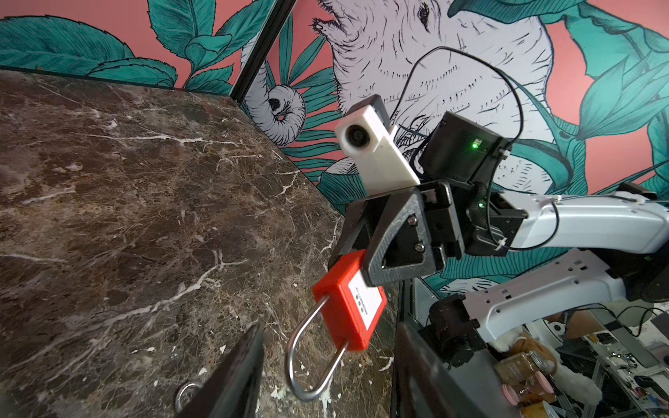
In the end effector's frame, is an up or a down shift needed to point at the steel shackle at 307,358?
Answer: down
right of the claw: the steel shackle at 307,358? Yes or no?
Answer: no
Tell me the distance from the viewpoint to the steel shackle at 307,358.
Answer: about 33.1 centimeters
